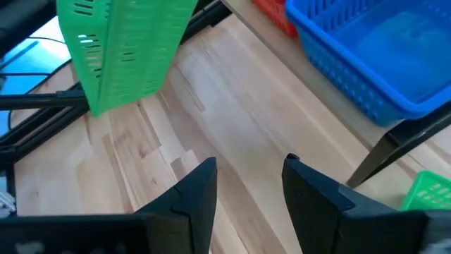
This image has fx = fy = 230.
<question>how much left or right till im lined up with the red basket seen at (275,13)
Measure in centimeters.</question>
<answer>Maybe 3.1 cm right.</answer>
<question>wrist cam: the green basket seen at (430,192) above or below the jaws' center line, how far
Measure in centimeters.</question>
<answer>Jog 9.9 cm down.</answer>
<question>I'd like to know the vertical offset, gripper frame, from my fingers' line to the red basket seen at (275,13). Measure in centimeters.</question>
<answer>8.1 cm up relative to the gripper axis.</answer>
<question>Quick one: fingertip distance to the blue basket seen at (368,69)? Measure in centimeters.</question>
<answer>The fingertips are 9.2 cm from the blue basket seen at (368,69).</answer>
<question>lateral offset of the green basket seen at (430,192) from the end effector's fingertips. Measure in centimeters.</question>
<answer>My estimate is 20.7 cm right.</answer>
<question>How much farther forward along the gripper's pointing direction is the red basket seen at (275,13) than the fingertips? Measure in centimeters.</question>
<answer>14.9 cm or so.</answer>
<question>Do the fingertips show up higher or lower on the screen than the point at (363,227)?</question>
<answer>In the picture, the fingertips appear higher than the point at (363,227).</answer>
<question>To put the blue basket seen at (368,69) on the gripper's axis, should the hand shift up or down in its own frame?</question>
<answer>In the gripper's own frame, the vertical direction toward the blue basket seen at (368,69) is up.</answer>
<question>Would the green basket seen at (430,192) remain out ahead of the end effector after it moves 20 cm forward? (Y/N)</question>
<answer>N.</answer>
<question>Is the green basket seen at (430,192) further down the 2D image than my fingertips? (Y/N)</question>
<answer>Y.</answer>
